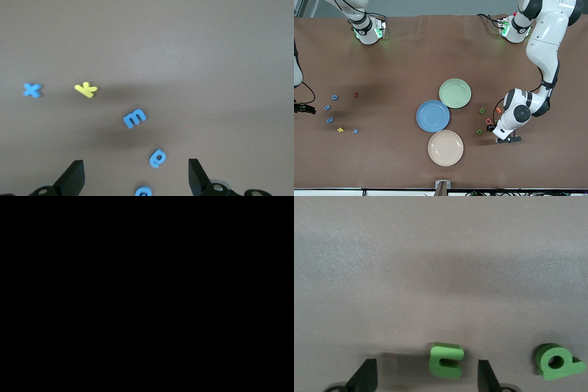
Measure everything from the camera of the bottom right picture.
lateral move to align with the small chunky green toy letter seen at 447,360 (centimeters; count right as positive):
+1.5
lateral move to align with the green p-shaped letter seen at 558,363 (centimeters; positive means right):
+10.0
